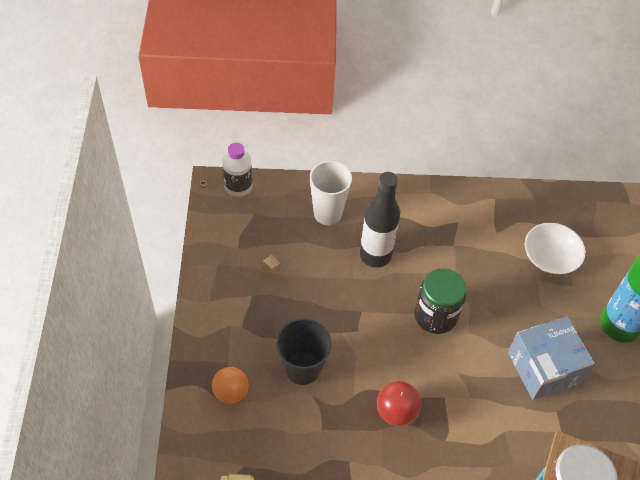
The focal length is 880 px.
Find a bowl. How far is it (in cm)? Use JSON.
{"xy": [554, 248], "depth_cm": 165.9}
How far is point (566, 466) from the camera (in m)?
1.220
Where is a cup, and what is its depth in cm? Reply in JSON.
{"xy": [303, 350], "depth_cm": 151.9}
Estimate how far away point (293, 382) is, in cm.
149.3
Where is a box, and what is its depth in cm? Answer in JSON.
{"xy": [550, 357], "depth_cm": 145.4}
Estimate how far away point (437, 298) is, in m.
1.473
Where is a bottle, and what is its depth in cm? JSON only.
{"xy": [237, 170], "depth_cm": 163.5}
